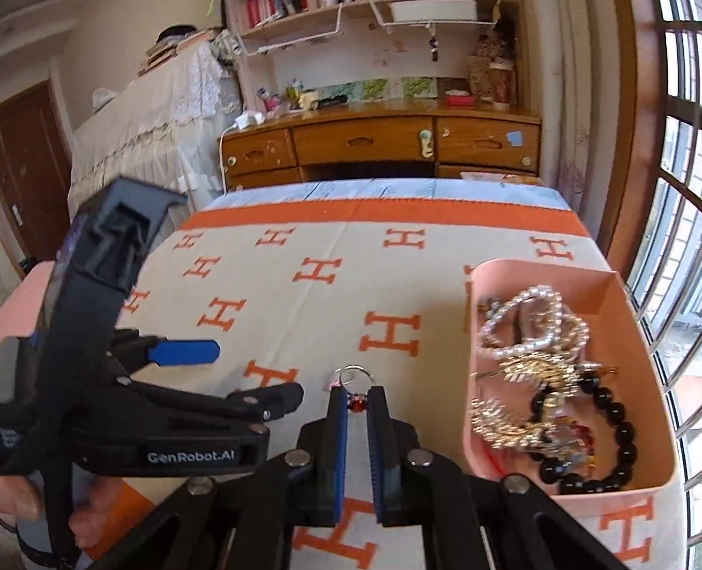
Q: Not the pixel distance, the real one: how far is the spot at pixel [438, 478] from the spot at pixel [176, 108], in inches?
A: It's about 61.5 inches.
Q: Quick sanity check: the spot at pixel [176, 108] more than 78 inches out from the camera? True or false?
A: False.
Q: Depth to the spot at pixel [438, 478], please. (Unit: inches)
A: Close to 2.6 inches.
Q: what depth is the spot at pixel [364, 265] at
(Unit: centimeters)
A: Estimated at 32.9 centimeters.
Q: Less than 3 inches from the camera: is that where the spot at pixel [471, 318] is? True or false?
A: False.
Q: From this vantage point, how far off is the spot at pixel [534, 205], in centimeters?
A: Roughly 39.4 centimeters.
